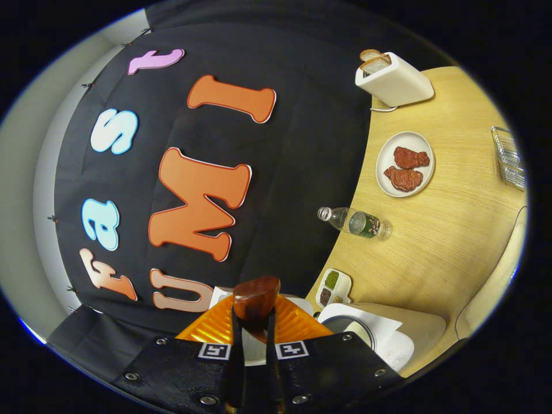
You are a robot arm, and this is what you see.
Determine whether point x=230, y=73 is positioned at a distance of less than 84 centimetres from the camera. yes
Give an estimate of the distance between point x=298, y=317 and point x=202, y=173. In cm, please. approx. 52.2 centimetres
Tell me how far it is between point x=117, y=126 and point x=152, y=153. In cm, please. approx. 21.9 centimetres
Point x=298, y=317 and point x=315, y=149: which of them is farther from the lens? point x=315, y=149
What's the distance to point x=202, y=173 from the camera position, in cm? approx. 51.6 centimetres
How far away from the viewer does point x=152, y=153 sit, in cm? approx. 46.3 centimetres
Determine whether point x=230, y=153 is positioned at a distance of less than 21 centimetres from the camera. no
